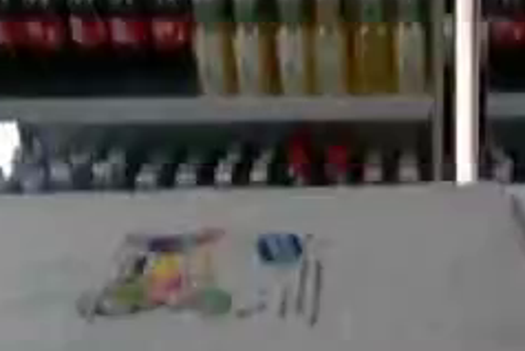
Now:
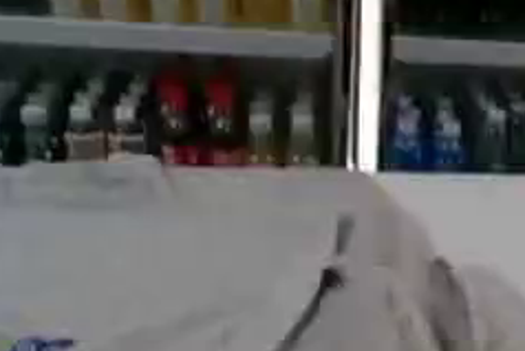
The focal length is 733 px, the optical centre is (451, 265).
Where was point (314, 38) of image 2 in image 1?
[416, 102]
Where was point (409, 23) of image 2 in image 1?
[500, 83]
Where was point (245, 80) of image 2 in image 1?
[360, 142]
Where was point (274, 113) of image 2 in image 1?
[384, 168]
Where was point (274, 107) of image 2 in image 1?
[384, 163]
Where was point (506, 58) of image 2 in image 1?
out of view
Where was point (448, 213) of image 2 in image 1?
out of view
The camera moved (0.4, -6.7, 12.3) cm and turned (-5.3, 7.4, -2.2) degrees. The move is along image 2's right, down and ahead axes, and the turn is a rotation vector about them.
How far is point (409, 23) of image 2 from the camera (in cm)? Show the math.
Match in image 1: (500, 83)
Lens distortion: small
Without the rotation = (500, 83) rotated by (5.3, -7.4, 2.2) degrees = (414, 9)
Parallax in y = 9 - 23 = -14 px
Pixels from centre = 9 - 265 = -256 px
Depth = (focal length * move down - pixels from centre * move ahead) / parallax = (733 * (-6.7) - (-256) * 12.3) / (-14) = (-4911.1 - (-3148.8)) / (-14) = -1762.3 / (-14) = 125.9 cm
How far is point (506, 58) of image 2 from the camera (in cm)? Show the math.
Match in image 1: out of view, so can't triangulate
Depth ~ 126.2 cm
